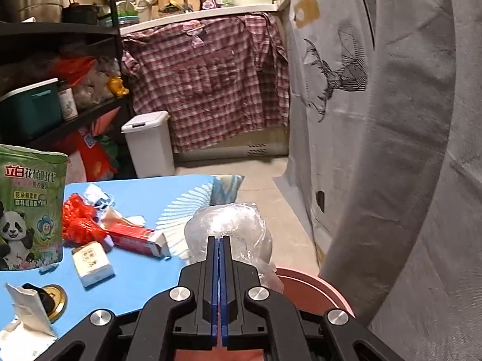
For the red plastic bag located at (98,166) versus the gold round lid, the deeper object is the red plastic bag.
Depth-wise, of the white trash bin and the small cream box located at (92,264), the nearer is the small cream box.
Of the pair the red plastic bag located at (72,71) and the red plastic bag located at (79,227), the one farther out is the red plastic bag located at (72,71).
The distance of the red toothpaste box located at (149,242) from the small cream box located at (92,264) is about 0.10 meters.
